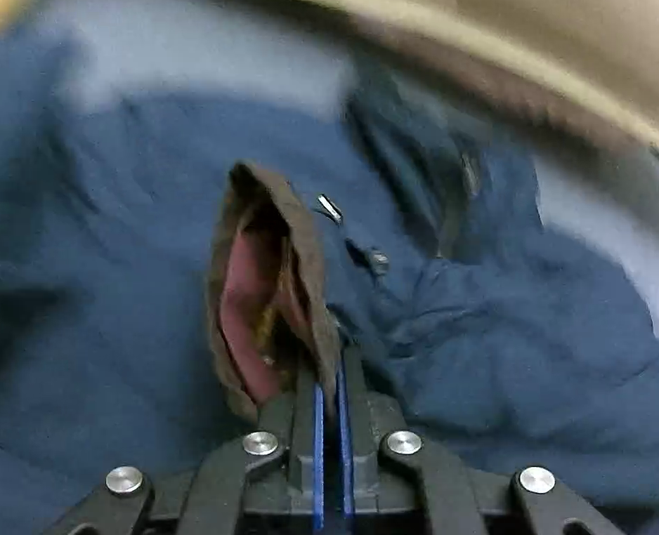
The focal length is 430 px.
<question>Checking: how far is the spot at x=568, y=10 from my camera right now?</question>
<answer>32.8 cm</answer>
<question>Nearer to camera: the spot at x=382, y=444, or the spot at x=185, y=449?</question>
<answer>the spot at x=382, y=444</answer>
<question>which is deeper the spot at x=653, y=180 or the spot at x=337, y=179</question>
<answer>the spot at x=653, y=180</answer>
